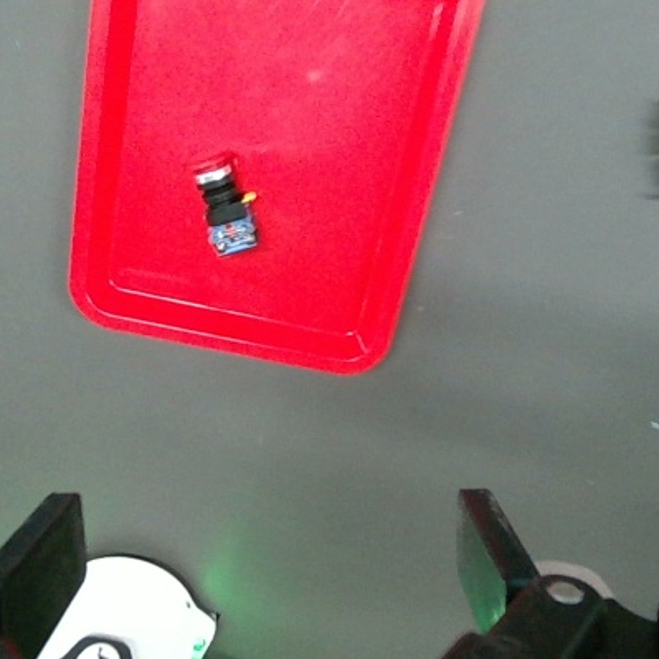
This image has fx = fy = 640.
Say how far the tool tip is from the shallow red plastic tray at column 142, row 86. I estimate 16.2 in.
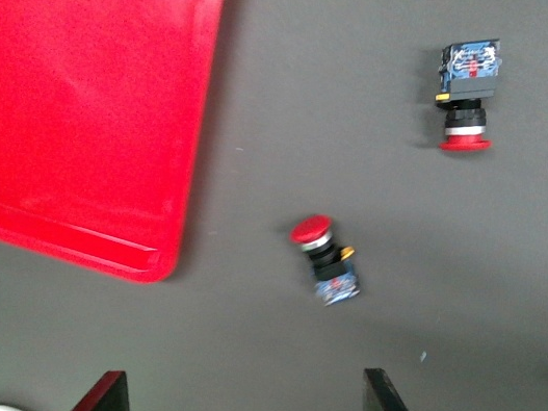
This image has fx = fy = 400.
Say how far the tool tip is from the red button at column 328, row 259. I estimate 8.3 in.
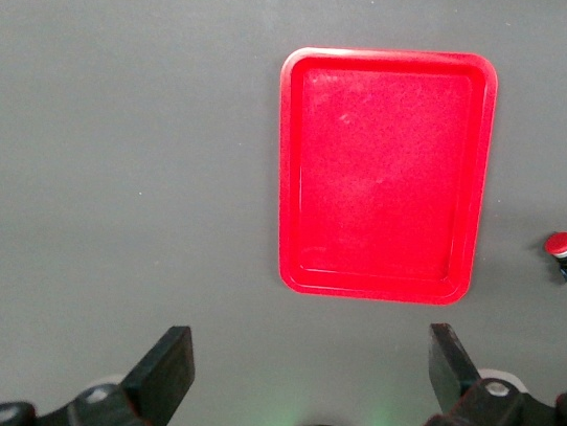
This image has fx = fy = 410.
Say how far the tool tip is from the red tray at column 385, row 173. I estimate 16.1 in.
